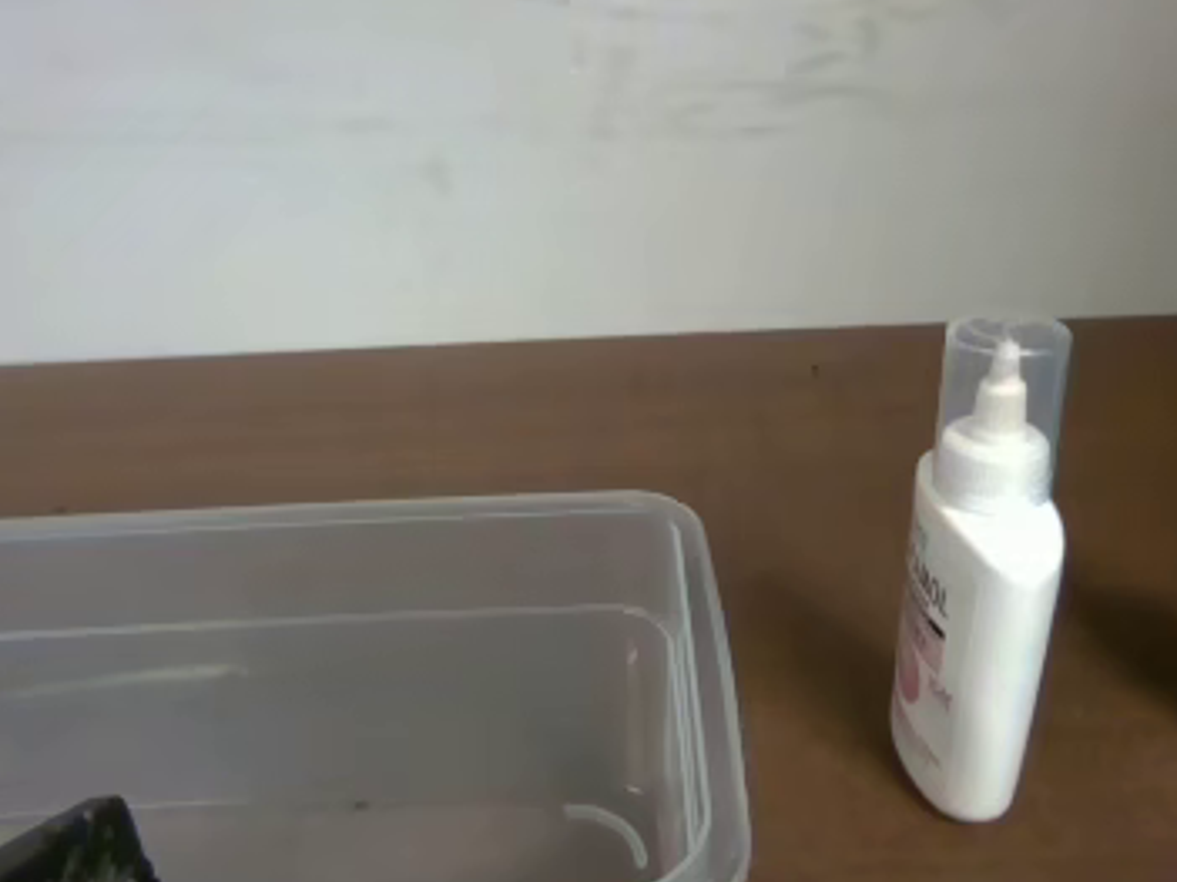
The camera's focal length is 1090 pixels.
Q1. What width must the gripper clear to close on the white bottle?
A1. About 0.038 m

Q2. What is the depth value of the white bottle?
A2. About 0.270 m

